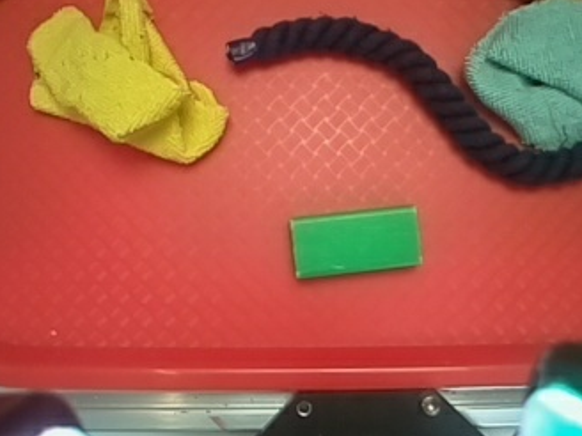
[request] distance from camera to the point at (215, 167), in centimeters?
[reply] Looks like 29.3 cm.
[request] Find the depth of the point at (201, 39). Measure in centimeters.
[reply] It's about 30.1 cm away.
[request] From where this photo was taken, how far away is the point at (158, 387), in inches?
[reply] 10.7 in or so.
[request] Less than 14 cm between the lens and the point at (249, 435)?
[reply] no
